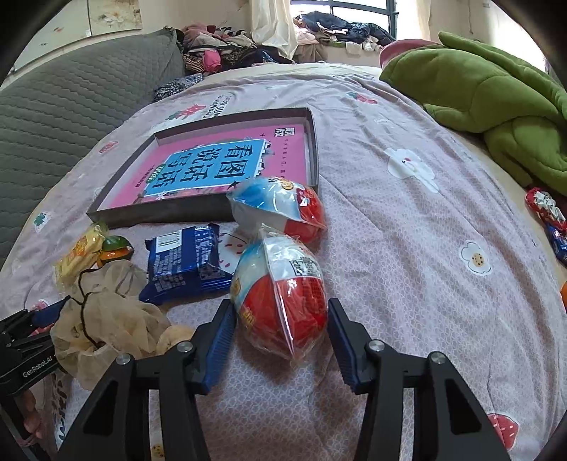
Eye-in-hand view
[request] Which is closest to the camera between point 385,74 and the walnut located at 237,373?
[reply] No walnut visible
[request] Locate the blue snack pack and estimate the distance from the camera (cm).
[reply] 188,259, 13.6 cm
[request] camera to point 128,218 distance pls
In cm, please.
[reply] 20.4
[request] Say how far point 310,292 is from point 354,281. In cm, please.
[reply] 5.8
